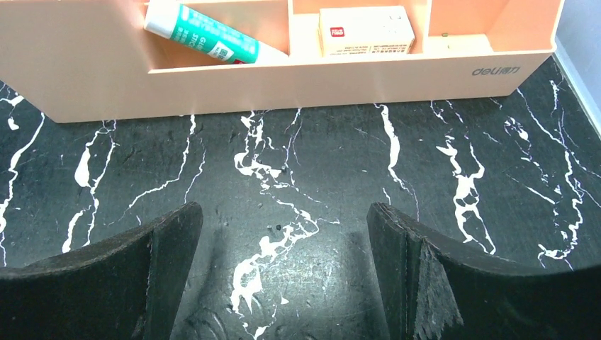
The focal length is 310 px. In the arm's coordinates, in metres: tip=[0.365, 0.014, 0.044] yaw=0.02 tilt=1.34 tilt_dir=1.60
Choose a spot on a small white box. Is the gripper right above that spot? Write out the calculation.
Small white box: at (364, 30)
Spot straight below the gripper: (286, 228)
Offset right in the image ≈ 0.048 m
Offset up in the image ≈ 0.112 m
Image right, in the arm's axes = (cos(yaw), sin(yaw)) = (cos(0.02), sin(0.02)) = (1.000, 0.020)
Image up, in the arm's axes = (-sin(yaw), cos(yaw)) = (-0.020, 1.000)
Move = offset right × image right + offset up × image up = 0.048 × (1.000, 0.020) + 0.112 × (-0.020, 1.000) = (0.046, 0.113) m
Goal = tip + move = (0.365, 0.014) + (0.046, 0.113) = (0.411, 0.127) m
Distance to move = √(0.046² + 0.113²) = 0.122 m
Lined up (within 0.02 m)? 0.122 ≥ 0.02, so no
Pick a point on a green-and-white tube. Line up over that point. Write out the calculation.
Green-and-white tube: at (212, 42)
Spot straight below the gripper: (286, 228)
Offset right in the image ≈ -0.039 m
Offset up in the image ≈ 0.088 m
Image right, in the arm's axes = (cos(yaw), sin(yaw)) = (cos(0.02), sin(0.02)) = (1.000, 0.020)
Image up, in the arm's axes = (-sin(yaw), cos(yaw)) = (-0.020, 1.000)
Move = offset right × image right + offset up × image up = -0.039 × (1.000, 0.020) + 0.088 × (-0.020, 1.000) = (-0.041, 0.087) m
Goal = tip + move = (0.365, 0.014) + (-0.041, 0.087) = (0.324, 0.101) m
Distance to move = √((-0.041)² + 0.087²) = 0.096 m
Lined up before the move (within 0.02 m)? 0.096 ≥ 0.02, so no
